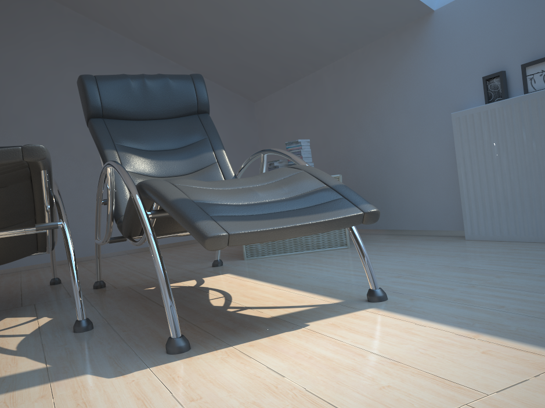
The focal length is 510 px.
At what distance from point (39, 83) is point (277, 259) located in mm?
3161

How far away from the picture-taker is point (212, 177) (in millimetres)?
2813

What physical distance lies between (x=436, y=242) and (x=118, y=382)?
242 cm

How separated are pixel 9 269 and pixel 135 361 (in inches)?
153

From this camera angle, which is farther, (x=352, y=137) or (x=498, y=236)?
(x=352, y=137)

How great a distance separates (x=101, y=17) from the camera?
16.6 feet

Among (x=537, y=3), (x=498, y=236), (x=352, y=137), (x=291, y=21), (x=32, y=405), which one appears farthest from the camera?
(x=352, y=137)

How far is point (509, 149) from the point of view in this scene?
9.36 feet

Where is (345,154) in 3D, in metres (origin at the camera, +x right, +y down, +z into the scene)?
(0.64, -0.43, 4.47)

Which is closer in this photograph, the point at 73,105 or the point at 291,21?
the point at 291,21

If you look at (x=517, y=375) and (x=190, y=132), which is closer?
(x=517, y=375)

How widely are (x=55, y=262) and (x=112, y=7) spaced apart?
259cm

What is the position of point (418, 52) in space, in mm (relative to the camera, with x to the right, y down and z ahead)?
(1010, -1048, 3553)

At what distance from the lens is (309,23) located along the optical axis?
4.00 metres

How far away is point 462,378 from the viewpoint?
1.10 metres

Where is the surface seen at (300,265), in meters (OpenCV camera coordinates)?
(0.17, 0.36, 3.03)

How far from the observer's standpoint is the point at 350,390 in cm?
110

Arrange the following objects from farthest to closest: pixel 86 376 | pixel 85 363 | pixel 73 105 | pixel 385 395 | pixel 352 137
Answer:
pixel 73 105 > pixel 352 137 > pixel 85 363 > pixel 86 376 > pixel 385 395

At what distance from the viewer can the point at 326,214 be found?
1.67 m

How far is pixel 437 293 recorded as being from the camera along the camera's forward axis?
6.21 ft

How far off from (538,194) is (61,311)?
2509 mm

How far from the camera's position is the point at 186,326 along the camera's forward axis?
6.12ft

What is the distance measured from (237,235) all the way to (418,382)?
2.09 feet
